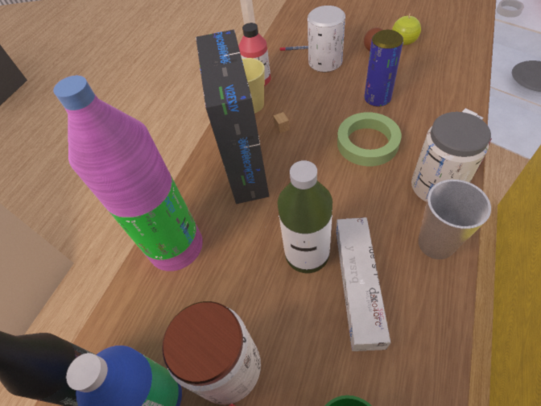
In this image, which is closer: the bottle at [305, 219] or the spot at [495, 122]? bottle at [305, 219]
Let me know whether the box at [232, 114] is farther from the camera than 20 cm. yes
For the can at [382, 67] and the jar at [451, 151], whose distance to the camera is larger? can
